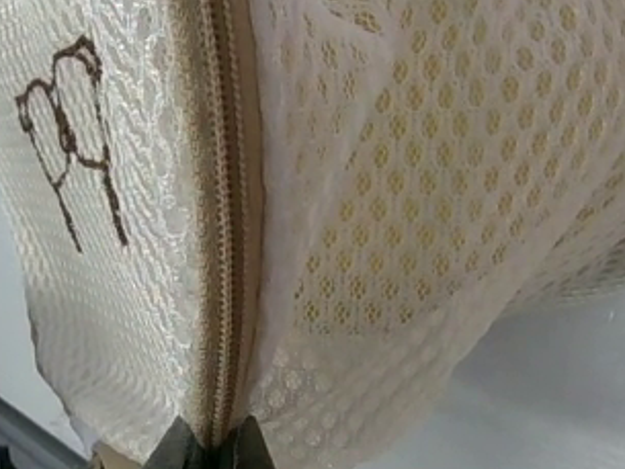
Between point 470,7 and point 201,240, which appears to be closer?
point 201,240

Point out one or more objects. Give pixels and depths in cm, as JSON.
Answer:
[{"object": "bra", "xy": [396, 193], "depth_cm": 13.3}]

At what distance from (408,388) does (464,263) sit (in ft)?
0.083

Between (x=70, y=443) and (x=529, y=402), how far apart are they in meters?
0.366

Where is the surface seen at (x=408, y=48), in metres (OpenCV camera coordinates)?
(0.014, -0.028, 0.128)

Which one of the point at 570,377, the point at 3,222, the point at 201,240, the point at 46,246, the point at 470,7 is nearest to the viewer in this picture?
the point at 201,240

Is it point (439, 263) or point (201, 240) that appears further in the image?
point (439, 263)

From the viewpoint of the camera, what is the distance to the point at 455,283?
0.476ft

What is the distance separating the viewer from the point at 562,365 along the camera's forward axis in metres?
0.242

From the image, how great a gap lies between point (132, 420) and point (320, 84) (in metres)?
0.089

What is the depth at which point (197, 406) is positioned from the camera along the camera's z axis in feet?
0.408

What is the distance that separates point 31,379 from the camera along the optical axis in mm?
538

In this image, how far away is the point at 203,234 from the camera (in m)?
0.112

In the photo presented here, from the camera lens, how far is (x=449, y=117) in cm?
13.5

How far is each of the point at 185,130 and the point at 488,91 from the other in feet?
0.180

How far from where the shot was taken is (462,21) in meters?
0.133

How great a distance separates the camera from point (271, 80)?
0.107 m

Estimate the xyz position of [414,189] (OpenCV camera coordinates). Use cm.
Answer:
(1.6, -0.7, 13.5)
